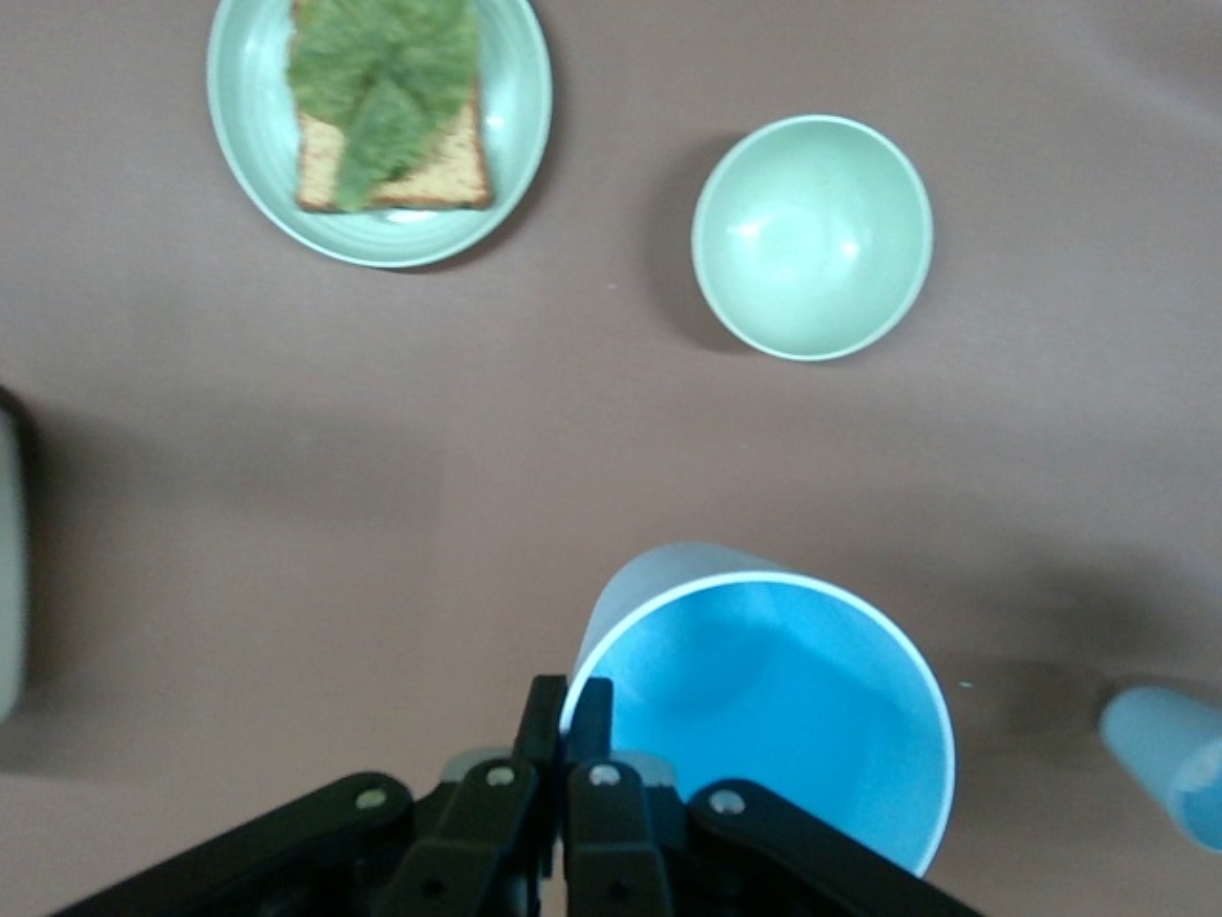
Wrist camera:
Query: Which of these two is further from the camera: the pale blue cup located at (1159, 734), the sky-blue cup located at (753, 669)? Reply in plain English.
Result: That's the pale blue cup.
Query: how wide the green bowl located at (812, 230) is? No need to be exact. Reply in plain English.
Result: roughly 135 millimeters
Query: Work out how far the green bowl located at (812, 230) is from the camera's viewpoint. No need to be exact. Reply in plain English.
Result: About 456 millimeters from the camera.
